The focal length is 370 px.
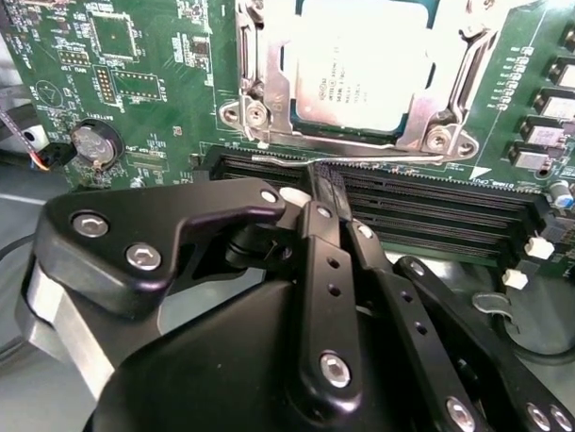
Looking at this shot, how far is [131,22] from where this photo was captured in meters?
0.14

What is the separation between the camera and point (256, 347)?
71mm

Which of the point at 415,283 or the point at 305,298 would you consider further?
the point at 415,283

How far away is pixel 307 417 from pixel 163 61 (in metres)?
0.14

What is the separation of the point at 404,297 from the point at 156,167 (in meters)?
0.13

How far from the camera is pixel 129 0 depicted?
0.430ft

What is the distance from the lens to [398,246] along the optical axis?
18.2 cm

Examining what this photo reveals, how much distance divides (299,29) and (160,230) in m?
0.08

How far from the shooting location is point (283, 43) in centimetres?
12.4

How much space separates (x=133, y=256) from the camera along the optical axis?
0.235 feet

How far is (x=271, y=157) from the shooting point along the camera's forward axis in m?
0.16

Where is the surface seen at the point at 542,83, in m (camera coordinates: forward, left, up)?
(0.122, -0.085, 0.044)

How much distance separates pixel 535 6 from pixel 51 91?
18.7cm

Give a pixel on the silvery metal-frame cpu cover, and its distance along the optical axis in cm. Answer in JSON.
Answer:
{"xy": [265, 91], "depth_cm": 13.7}

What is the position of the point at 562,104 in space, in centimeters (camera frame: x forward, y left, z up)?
(11.9, -9.0, 3.7)

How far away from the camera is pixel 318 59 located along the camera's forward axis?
0.12 metres

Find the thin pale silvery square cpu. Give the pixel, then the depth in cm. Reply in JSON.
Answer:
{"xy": [365, 63], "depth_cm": 12.2}

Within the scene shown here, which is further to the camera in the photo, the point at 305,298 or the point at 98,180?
the point at 98,180
